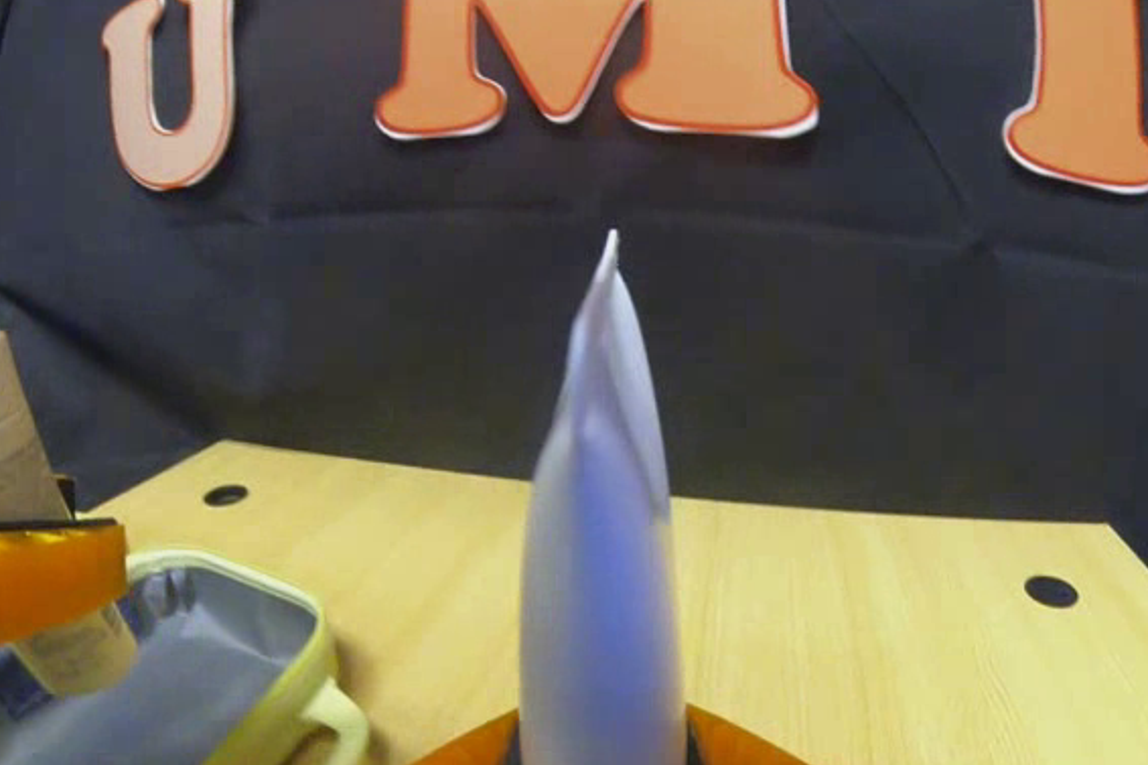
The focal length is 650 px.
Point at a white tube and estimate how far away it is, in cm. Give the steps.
Position in the image: (597, 546)
Endpoints: (524, 572), (670, 572)
Apparent size = 670 - 524 = 146 px
Physical size ≈ 2.4 cm
Depth = focal length × physical size / apparent size = 650 × 2.4 / 146 = 10.7 cm
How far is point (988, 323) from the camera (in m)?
0.47
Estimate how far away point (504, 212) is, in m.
0.52
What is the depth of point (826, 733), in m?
0.35
